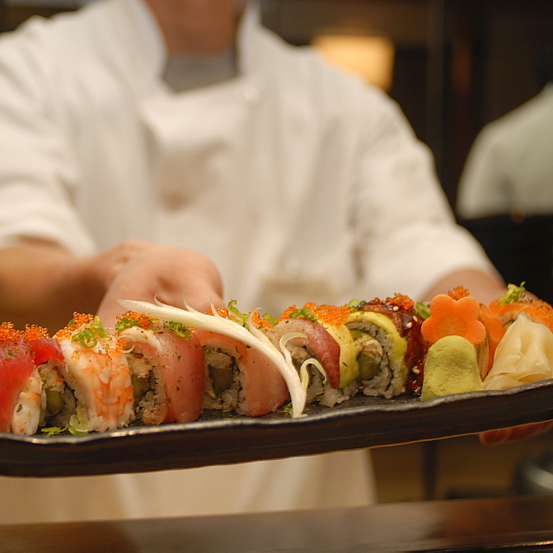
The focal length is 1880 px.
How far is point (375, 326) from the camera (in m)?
1.118
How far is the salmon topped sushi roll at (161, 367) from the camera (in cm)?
105.3
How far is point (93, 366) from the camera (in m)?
1.035
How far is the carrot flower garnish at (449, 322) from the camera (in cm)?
109.9
